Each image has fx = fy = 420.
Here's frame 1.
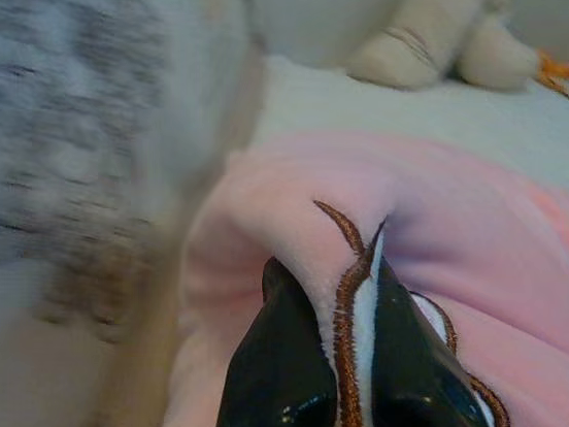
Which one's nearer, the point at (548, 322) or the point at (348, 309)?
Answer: the point at (348, 309)
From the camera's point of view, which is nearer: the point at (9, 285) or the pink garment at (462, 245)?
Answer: the pink garment at (462, 245)
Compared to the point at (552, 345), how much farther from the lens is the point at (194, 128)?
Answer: 35.9 cm
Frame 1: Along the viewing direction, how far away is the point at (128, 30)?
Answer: 30.9 cm
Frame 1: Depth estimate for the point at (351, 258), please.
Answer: 6.7 cm
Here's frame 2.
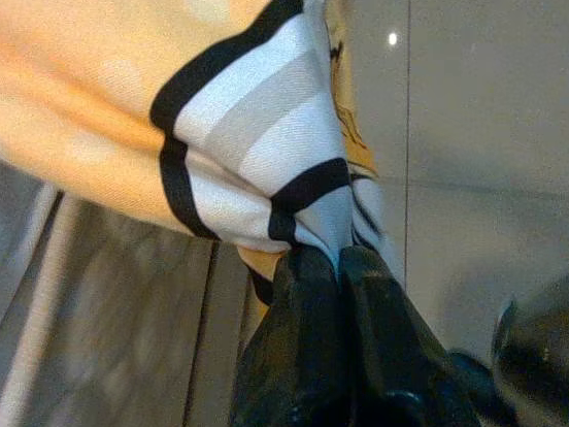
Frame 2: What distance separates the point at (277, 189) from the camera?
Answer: 8.7 cm
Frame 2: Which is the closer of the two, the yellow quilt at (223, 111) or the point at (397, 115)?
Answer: the yellow quilt at (223, 111)
